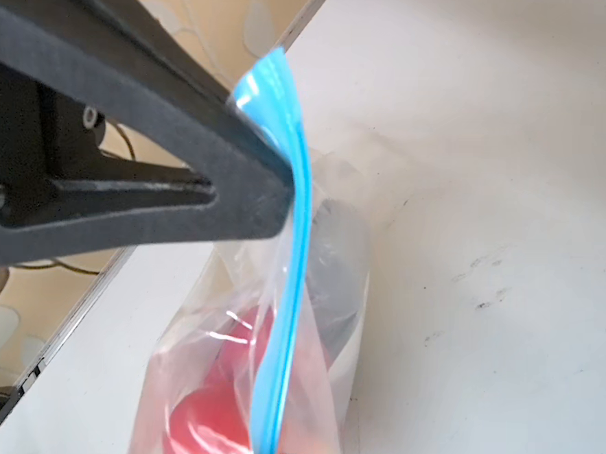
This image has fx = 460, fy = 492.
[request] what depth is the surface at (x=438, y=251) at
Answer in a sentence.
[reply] The surface at (x=438, y=251) has a depth from the camera of 36.0 centimetres.
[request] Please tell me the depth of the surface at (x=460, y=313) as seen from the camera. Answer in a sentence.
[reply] The range from the camera to the surface at (x=460, y=313) is 33.7 centimetres.
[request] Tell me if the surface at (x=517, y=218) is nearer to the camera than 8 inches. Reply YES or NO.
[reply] NO
